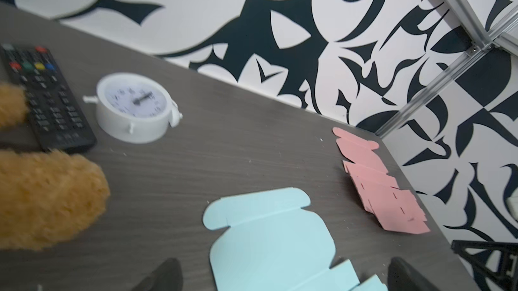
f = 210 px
Prompt: To get the brown teddy bear sharp after focusing on the white alarm clock, would the focus have to move farther out?
Response: No.

Prompt: If the image were mirrored left-to-right, which side would the white alarm clock be on relative to the black remote, left or right?
Response: Left.

Prompt: Which direction should the brown teddy bear be pushed, toward the camera or away from the camera, so it ends up the same distance from the lens as the black remote?
Response: Away from the camera.

Prompt: If a plan requires the black remote to be right of the gripper in the camera view, is that requirement met?
Response: No.

Prompt: Is the gripper's horizontal pixel coordinate larger or smaller than the brown teddy bear's, when x is measured from the left edge of the camera image?
Response: Larger.

